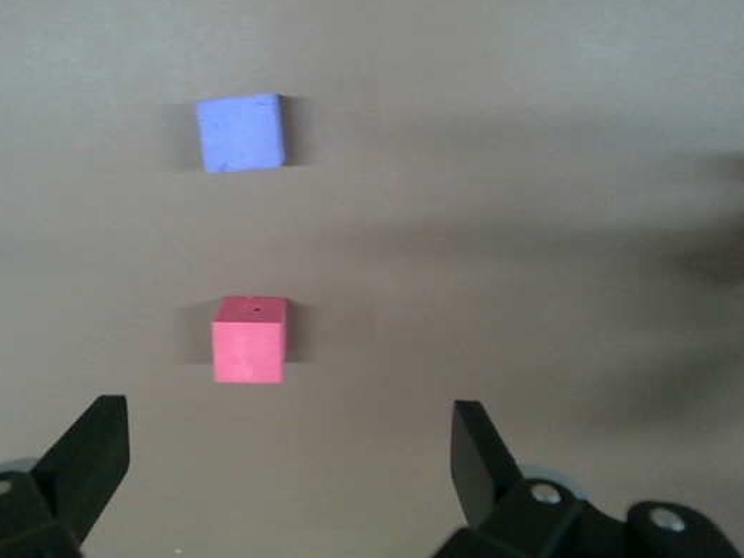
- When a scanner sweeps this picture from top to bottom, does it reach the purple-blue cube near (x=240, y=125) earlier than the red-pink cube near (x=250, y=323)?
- yes
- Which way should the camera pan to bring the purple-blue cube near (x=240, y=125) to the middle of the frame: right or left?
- left
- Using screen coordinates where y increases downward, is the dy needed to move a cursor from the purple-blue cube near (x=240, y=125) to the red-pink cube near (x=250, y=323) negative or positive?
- positive
